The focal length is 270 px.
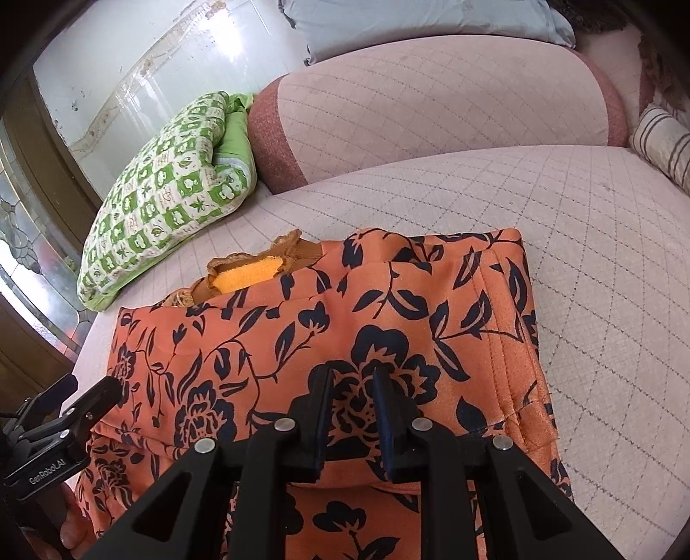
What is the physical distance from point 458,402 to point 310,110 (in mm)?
453

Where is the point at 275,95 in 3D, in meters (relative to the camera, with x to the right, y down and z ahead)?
(-0.135, -0.382, 0.363)

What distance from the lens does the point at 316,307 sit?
18.4 centimetres

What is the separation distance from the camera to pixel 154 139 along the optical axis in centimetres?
35.7

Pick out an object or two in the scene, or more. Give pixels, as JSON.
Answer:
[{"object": "striped cushion", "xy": [664, 142]}]

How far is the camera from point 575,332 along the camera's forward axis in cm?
12.6

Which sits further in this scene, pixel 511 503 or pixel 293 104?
pixel 293 104

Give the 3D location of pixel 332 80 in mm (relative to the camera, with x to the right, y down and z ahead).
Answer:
(-29, -372, 326)

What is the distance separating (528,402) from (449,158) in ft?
1.143

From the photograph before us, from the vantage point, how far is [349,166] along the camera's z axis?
1.339 ft

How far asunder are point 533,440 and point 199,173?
0.465 m

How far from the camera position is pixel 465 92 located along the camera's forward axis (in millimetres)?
289

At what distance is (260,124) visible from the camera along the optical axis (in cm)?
38.4

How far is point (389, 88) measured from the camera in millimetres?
312

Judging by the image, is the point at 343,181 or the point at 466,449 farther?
the point at 343,181

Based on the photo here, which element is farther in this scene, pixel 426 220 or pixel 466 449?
pixel 426 220

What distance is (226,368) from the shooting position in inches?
7.11
